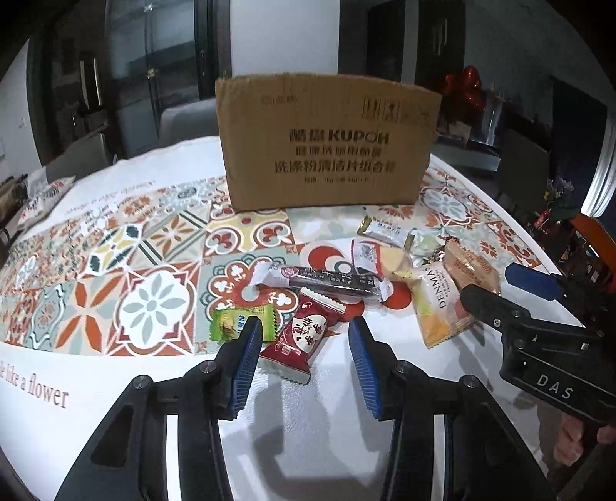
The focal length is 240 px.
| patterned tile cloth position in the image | (154, 247) |
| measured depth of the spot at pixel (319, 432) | 11.3cm |
